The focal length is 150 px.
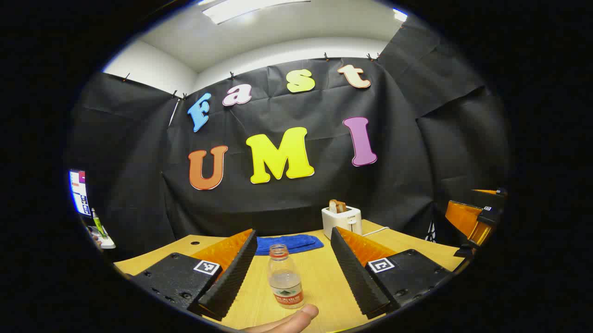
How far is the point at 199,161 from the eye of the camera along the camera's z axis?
0.781 meters

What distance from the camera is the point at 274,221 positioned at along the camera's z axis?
705 mm

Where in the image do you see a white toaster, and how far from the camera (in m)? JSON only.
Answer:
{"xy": [342, 220], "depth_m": 0.467}

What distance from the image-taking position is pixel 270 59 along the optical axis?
934 mm

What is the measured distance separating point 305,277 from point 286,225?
396 millimetres

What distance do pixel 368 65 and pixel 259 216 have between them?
1.363m

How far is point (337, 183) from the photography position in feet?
2.309

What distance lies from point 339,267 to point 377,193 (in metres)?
0.513

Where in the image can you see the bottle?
(285, 277)

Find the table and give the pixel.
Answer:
[320, 283]

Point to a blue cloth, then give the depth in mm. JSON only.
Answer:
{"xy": [289, 243], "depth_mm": 532}

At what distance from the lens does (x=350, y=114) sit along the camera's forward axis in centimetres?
73.4

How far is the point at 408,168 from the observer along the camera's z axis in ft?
2.162

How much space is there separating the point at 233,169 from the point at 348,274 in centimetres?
77.9

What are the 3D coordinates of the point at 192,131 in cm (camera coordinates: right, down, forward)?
(-73.3, -30.6, 84.1)

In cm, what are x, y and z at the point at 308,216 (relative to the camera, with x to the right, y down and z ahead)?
(6.5, 26.9, 70.3)

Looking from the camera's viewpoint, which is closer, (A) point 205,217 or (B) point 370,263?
(B) point 370,263

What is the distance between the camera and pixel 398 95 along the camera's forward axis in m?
0.690

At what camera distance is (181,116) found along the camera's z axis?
33.95 inches

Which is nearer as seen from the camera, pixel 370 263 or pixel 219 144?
pixel 370 263
